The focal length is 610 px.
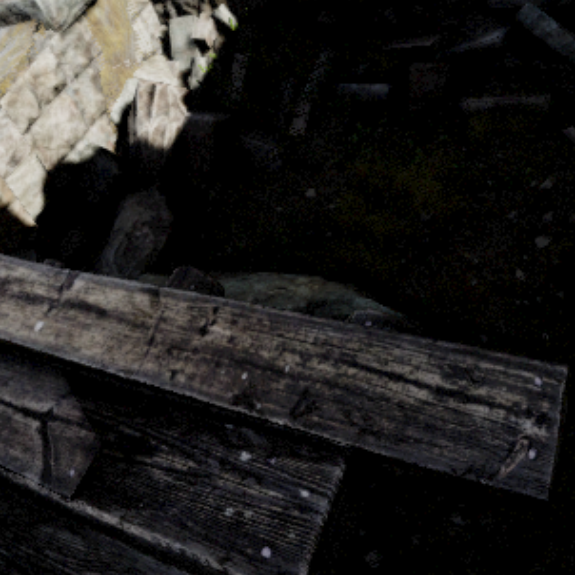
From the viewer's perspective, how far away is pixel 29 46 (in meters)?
5.32

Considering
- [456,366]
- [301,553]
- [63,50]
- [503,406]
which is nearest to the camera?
[301,553]

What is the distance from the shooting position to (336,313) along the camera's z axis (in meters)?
4.32

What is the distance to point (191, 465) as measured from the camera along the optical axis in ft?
5.75

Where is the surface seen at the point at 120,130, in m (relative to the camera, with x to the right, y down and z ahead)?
(-1.84, -1.73, 6.45)

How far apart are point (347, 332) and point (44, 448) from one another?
1.02m

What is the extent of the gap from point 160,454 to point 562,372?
112 cm

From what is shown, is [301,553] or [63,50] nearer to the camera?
[301,553]

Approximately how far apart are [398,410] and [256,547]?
0.51m

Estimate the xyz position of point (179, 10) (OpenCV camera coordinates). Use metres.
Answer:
(-1.26, -3.24, 6.81)

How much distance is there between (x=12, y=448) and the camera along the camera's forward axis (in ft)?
6.33

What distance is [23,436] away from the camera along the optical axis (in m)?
1.95

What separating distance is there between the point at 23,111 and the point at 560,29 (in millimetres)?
4596

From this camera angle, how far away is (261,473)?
168 centimetres

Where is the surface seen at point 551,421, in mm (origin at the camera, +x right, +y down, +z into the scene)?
(631, 319, 1575)

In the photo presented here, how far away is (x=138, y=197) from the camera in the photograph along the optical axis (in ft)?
18.9

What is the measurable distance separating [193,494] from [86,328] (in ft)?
2.52

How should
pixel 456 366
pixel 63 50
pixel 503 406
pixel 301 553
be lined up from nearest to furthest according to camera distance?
pixel 301 553, pixel 503 406, pixel 456 366, pixel 63 50

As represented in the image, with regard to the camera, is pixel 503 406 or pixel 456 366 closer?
pixel 503 406

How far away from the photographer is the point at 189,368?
1924 millimetres

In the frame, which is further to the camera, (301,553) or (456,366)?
(456,366)

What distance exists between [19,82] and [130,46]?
171 centimetres

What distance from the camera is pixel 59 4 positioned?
5429mm
